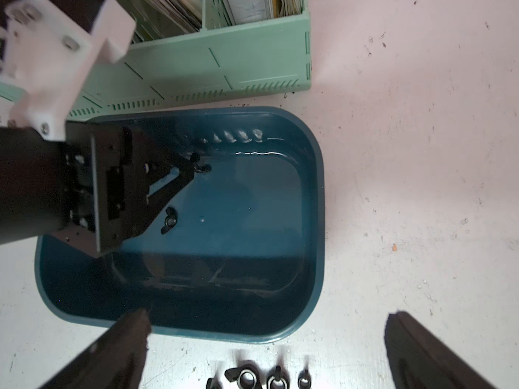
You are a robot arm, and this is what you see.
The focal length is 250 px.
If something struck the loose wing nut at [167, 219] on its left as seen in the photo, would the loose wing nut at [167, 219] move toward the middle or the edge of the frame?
the middle
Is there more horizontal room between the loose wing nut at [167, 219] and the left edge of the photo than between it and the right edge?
no
